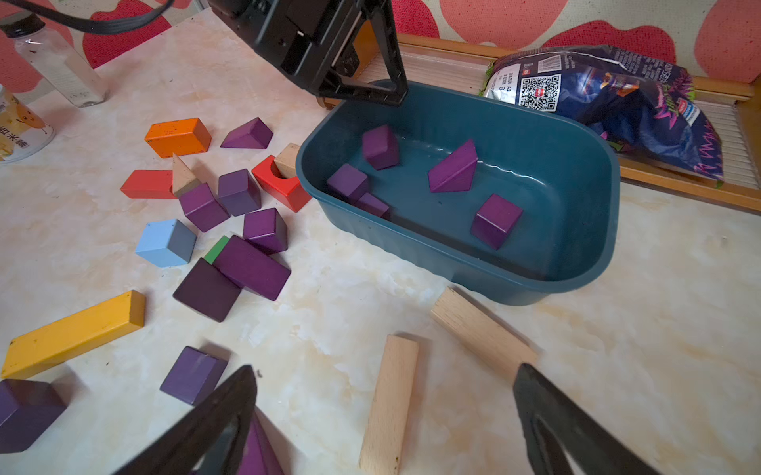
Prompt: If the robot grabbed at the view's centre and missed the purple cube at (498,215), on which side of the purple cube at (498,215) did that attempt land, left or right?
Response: Left

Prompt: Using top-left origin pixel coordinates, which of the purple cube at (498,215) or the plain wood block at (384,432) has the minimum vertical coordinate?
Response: The purple cube

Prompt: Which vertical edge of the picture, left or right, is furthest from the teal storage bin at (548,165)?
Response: Left

